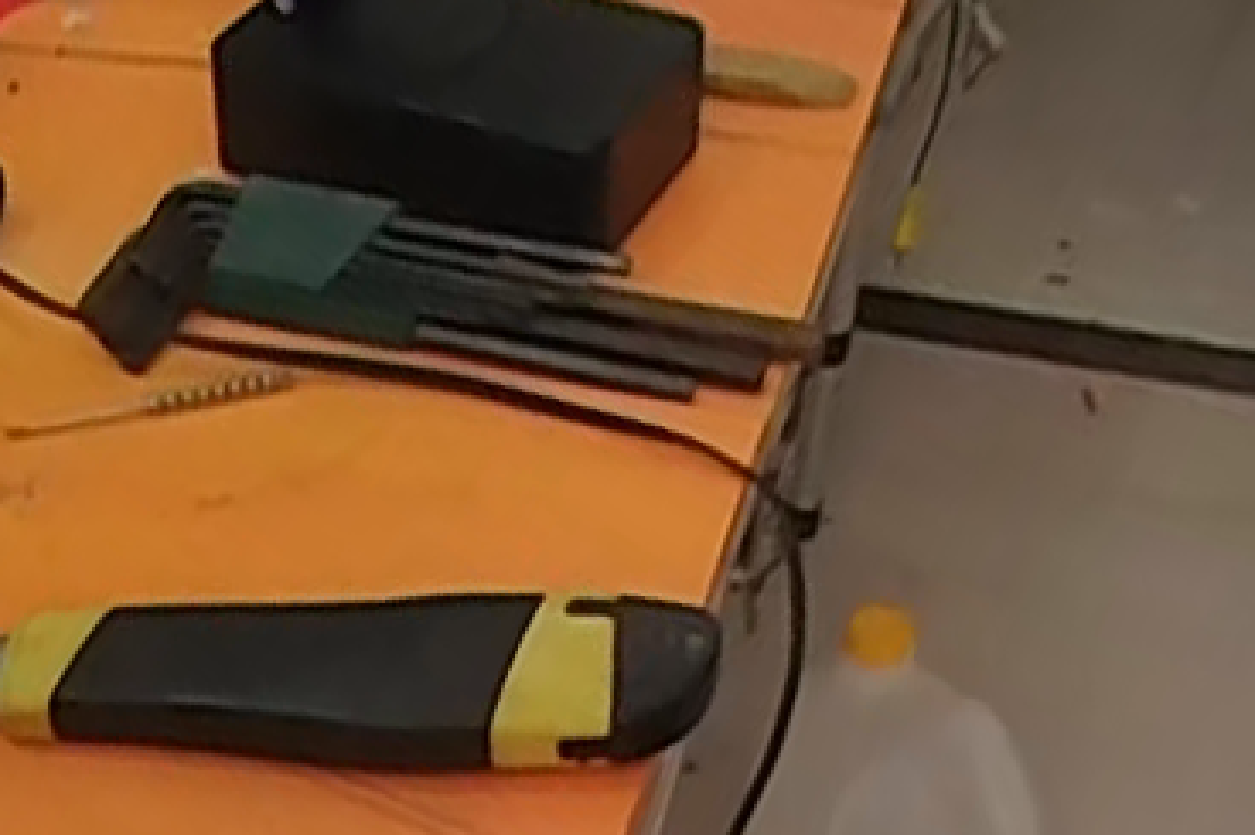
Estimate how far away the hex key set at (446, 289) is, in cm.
49.6
